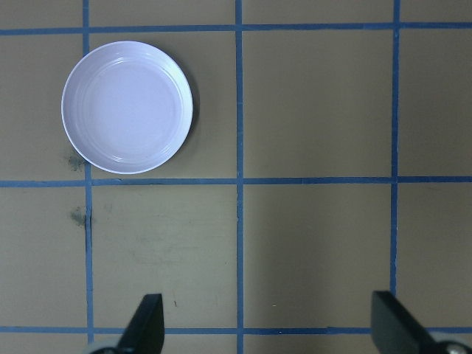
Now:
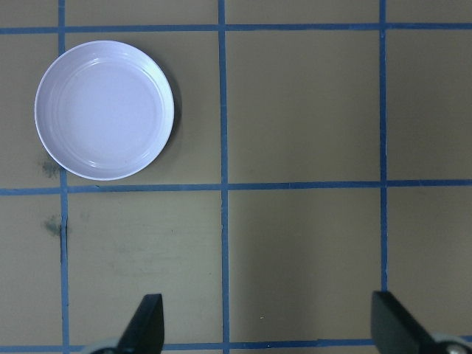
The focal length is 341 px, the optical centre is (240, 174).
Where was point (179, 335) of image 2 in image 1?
[197, 320]
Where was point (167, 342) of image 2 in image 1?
[185, 328]
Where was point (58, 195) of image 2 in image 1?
[83, 188]
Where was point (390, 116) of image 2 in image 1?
[402, 114]
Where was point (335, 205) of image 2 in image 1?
[346, 200]
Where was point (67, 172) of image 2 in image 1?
[91, 166]
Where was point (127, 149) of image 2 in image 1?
[148, 144]
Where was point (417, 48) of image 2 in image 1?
[430, 47]
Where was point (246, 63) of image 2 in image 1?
[262, 62]
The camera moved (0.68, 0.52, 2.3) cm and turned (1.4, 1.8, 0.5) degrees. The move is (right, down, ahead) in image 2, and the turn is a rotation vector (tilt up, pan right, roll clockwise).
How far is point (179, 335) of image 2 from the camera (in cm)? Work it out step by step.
Same point in image 1: (197, 320)
Lens distortion: small
Without the rotation = (197, 320) rotated by (-1.4, -1.8, -0.5) degrees = (187, 331)
Disparity in x = 187 - 179 = 8 px, too small to triangulate
Depth: about 51.0 cm
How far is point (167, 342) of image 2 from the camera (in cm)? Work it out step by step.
Same point in image 1: (185, 328)
Lens distortion: small
Without the rotation = (185, 328) rotated by (-1.4, -1.8, -0.5) degrees = (175, 340)
Disparity in x = 175 - 167 = 8 px, too small to triangulate
Depth: about 51.0 cm
